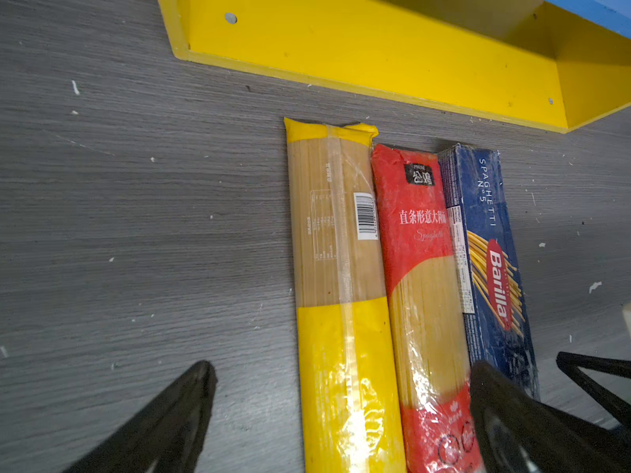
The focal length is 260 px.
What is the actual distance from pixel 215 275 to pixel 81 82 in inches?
6.39

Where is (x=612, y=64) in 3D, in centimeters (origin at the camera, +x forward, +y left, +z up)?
(29.7, -38.0, 20.6)

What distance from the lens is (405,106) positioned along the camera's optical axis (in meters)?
0.284

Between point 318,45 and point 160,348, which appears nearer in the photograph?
point 160,348

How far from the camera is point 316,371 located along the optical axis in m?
0.205

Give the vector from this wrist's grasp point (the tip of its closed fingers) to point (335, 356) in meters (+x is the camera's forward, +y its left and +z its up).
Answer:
(0.108, -0.008, -0.038)

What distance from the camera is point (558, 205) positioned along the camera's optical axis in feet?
1.106

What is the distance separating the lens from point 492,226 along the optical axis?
25.7 cm

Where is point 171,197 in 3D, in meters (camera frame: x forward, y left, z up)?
(0.211, 0.108, 0.029)

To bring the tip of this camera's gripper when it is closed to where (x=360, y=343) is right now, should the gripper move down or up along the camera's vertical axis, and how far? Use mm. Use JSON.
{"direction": "down", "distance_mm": 30}

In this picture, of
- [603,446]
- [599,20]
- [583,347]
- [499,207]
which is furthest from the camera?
[583,347]

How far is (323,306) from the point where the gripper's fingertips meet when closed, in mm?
113

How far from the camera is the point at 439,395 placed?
0.218 metres

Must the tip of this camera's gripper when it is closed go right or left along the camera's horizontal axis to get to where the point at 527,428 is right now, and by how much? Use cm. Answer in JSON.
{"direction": "right", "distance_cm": 4.7}

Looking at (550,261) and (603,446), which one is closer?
(603,446)

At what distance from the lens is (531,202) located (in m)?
0.322

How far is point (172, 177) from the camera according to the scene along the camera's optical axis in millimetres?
213

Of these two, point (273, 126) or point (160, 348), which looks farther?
point (273, 126)

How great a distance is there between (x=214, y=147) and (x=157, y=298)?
4.58 inches

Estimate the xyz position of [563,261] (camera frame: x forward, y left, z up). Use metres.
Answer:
(0.327, -0.333, -0.032)

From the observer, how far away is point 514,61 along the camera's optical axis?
1.083 ft

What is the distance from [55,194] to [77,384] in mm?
117

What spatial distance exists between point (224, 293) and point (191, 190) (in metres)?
0.080

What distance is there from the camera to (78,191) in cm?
19.7

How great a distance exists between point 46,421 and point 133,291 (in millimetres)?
80

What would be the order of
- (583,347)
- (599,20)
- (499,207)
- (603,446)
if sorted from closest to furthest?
(603,446) < (599,20) < (499,207) < (583,347)

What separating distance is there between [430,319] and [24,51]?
0.356 meters
